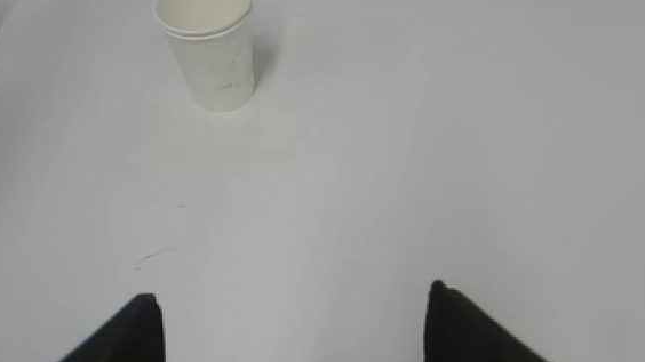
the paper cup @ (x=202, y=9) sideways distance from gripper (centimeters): left: 6
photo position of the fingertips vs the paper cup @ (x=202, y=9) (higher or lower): lower
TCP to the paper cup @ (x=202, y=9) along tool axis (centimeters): 37
